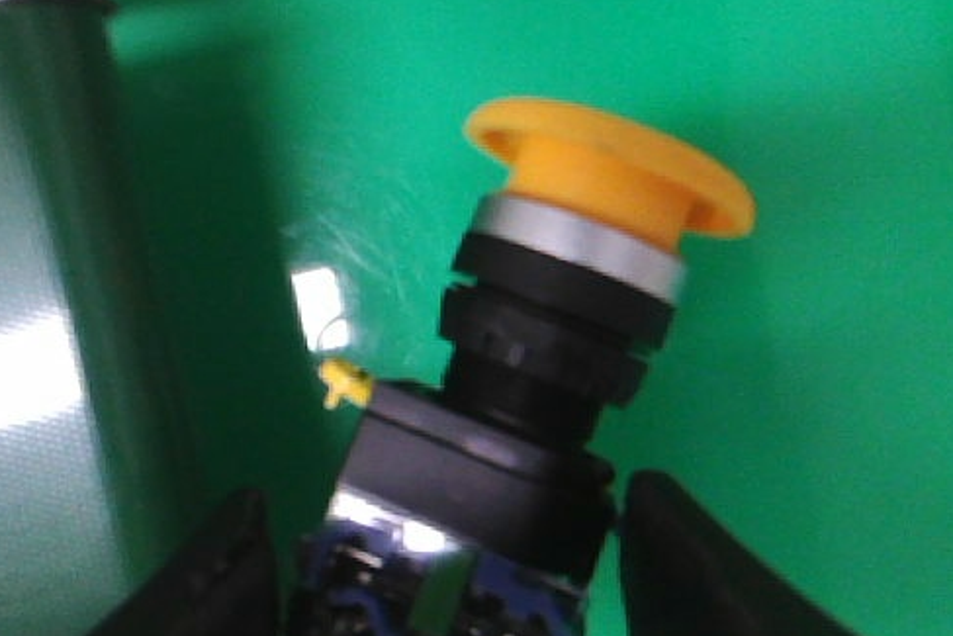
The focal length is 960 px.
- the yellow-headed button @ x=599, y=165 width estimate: 1.2 centimeters.
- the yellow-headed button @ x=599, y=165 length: 3.7 centimeters.
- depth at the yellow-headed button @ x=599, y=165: 11.3 centimeters.
